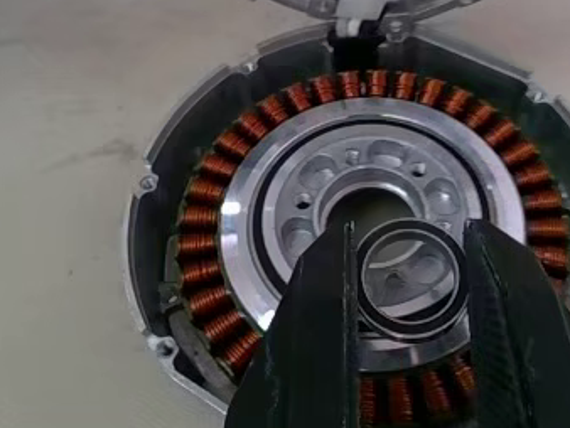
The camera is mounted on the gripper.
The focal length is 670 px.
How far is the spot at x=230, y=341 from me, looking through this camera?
4.9 in.
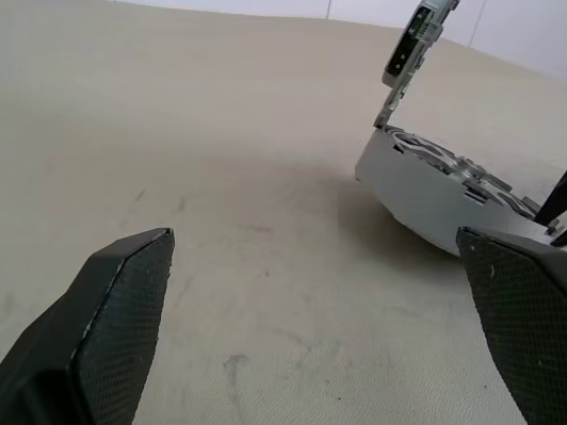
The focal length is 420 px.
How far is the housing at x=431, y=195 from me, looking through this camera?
7.3 in.
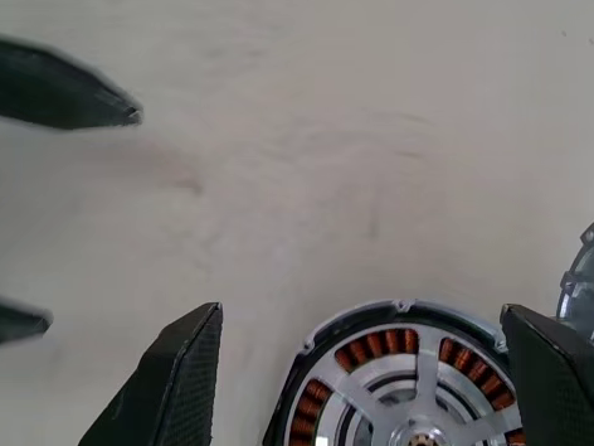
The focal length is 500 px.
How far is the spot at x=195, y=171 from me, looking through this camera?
8.1 in.
